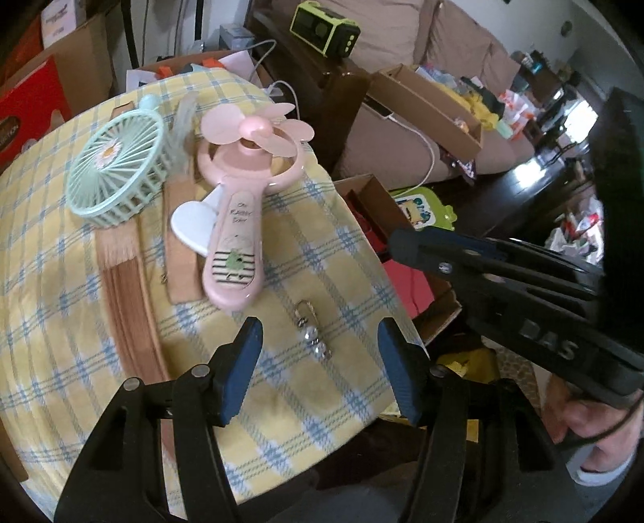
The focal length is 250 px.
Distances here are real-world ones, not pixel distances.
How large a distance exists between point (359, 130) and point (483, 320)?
56.2 centimetres

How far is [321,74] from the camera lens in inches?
13.31

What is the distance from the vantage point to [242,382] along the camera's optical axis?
0.084 m

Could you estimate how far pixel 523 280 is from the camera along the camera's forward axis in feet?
0.204

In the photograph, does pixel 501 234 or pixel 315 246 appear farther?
pixel 501 234

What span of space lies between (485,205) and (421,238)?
1586 mm

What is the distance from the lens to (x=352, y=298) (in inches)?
6.30

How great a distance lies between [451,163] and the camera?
0.644m

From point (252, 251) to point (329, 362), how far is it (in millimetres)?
79

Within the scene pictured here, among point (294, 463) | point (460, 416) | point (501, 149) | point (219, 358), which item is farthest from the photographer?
point (501, 149)

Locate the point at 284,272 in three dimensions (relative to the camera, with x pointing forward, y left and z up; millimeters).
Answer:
(155, 22, -9)

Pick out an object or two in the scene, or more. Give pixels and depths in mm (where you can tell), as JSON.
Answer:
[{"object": "mint green fan", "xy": [117, 169], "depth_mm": 101}, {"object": "yellow checked cloth", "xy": [81, 322]}, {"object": "small beaded keychain", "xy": [312, 332], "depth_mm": 141}, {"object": "pink hand fan", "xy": [238, 225], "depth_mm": 136}]

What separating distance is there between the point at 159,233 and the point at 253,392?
0.380 ft

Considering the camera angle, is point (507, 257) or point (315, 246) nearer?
point (507, 257)

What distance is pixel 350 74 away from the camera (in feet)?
1.071

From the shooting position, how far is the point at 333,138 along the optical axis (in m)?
0.457

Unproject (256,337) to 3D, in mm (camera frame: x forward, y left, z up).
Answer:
(105, 29, -36)

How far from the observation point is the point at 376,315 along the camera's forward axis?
0.160 meters
